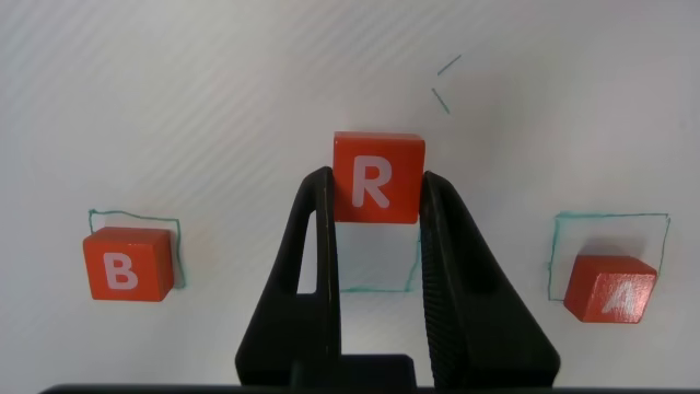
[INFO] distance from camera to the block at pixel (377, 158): 11.7 cm
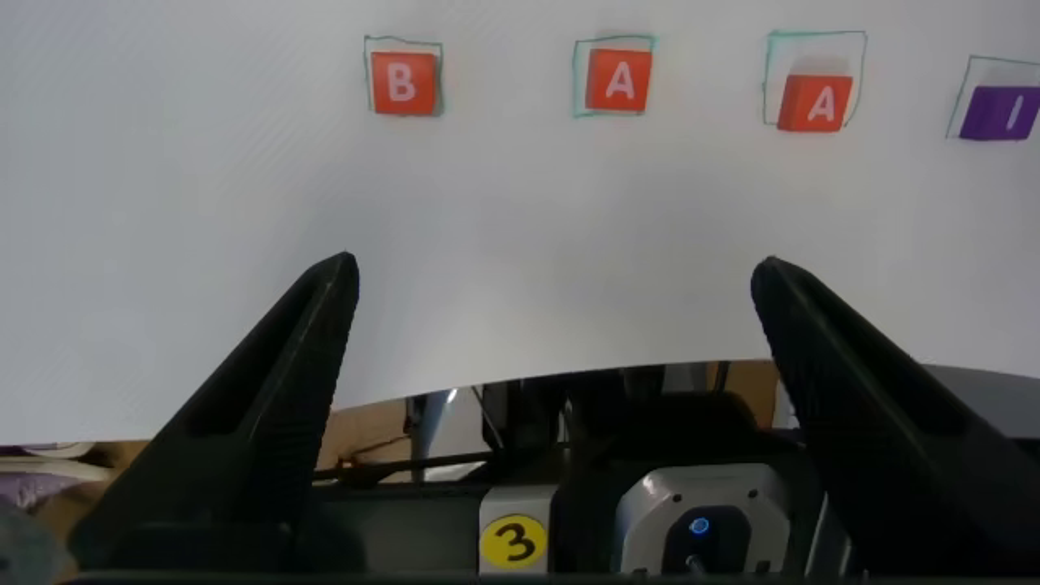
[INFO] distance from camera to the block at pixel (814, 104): 28.4 cm
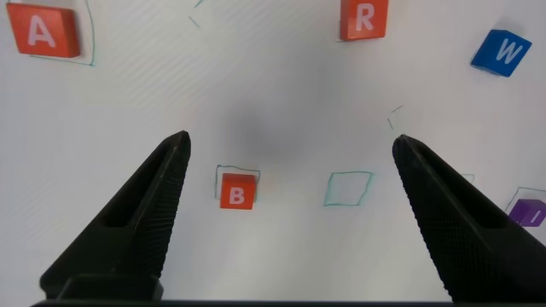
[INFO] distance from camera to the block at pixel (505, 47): 21.7 cm
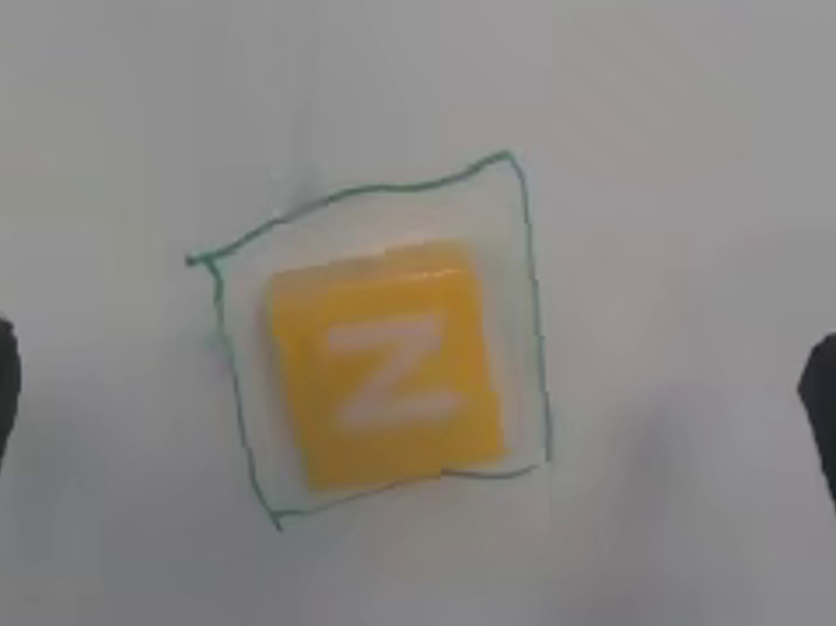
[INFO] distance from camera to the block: 16.5 cm
